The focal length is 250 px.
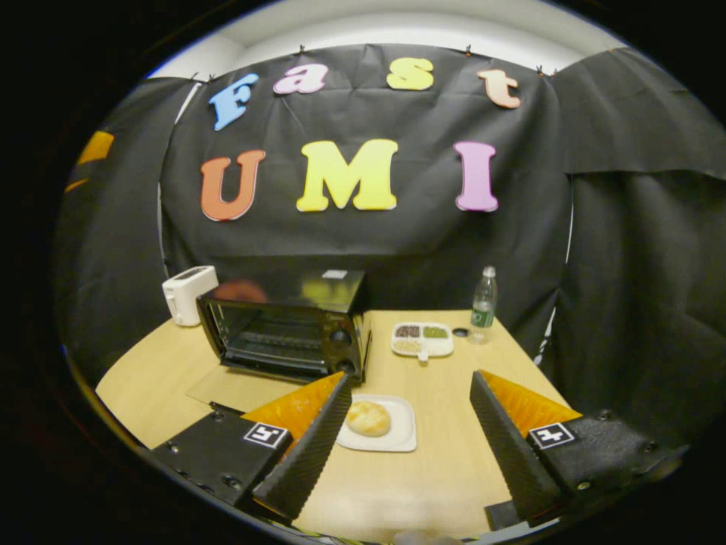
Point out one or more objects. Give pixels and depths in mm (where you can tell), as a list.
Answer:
- electric oven [287,326]: 610 mm
- bench [152,393]
- white plate [401,428]: 329 mm

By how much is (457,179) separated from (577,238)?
1.825 ft

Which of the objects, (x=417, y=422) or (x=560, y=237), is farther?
(x=560, y=237)

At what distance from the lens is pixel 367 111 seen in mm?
721

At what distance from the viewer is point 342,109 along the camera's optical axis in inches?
28.39

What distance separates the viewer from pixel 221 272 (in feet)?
2.779

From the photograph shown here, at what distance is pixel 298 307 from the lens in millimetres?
407

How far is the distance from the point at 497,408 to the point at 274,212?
0.871 m

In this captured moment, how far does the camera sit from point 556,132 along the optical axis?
61.2cm

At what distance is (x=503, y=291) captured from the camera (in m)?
0.802

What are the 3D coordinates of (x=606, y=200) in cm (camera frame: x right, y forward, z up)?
(82.0, 47.1, 30.1)

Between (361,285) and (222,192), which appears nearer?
(361,285)

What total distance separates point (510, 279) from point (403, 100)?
2.960 feet

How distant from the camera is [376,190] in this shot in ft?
2.587

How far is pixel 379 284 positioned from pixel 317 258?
0.787 ft

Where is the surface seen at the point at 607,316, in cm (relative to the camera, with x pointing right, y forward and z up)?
(82.1, 49.0, -17.1)

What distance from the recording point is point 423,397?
0.408m

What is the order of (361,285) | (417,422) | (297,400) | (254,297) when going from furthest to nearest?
(361,285) → (254,297) → (417,422) → (297,400)
